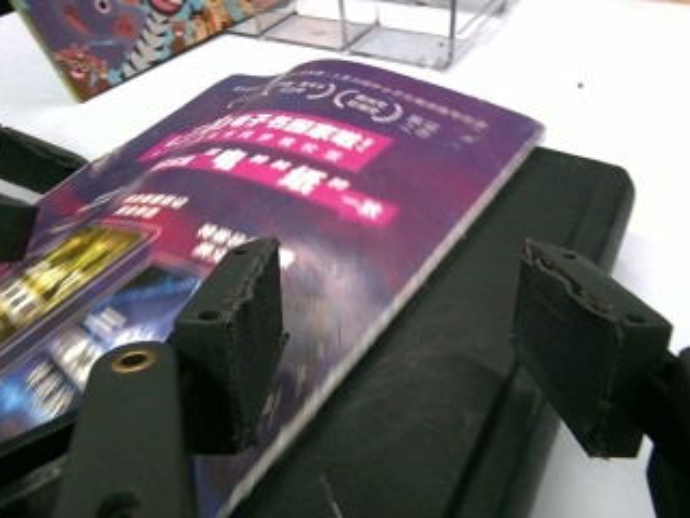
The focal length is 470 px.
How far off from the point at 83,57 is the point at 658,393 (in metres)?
0.368

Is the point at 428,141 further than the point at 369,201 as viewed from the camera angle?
Yes

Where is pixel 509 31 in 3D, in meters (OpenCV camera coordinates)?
(0.120, -0.165, 0.334)

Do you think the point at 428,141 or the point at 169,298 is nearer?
the point at 169,298

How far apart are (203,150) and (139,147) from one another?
6.2 cm

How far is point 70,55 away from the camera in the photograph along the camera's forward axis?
31.1 centimetres

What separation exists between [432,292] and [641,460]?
0.254 ft

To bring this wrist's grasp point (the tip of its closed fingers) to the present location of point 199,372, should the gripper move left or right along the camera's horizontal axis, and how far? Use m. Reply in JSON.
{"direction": "left", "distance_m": 0.035}

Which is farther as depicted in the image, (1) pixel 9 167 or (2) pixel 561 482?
(1) pixel 9 167

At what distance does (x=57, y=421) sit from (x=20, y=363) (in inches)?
2.28

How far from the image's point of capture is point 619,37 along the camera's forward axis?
310 millimetres

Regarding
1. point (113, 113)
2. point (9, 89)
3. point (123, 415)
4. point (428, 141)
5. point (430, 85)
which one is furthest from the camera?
point (9, 89)

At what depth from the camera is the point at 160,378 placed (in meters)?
0.063

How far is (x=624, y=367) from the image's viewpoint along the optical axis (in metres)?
0.068

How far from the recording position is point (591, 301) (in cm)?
7.4

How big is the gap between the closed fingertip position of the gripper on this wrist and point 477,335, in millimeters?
28

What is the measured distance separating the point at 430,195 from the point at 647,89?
199mm

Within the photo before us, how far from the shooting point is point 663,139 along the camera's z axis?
0.231 m

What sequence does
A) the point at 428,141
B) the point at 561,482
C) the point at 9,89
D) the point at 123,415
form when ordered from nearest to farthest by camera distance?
1. the point at 123,415
2. the point at 561,482
3. the point at 428,141
4. the point at 9,89

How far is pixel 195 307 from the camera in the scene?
0.241 ft

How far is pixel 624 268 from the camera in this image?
17.8 cm

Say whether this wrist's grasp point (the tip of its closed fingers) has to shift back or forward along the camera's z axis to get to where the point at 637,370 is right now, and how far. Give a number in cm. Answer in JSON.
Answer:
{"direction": "back", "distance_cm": 4.4}

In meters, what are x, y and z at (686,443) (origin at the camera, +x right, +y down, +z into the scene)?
(0.044, 0.024, 0.059)

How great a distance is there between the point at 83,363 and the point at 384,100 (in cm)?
14.5

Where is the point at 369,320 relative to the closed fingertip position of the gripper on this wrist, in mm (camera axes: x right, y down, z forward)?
(-6, 10, 14)

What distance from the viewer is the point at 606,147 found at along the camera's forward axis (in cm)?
23.0

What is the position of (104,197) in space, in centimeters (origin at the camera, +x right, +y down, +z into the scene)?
(-9.5, -2.4, 18.8)
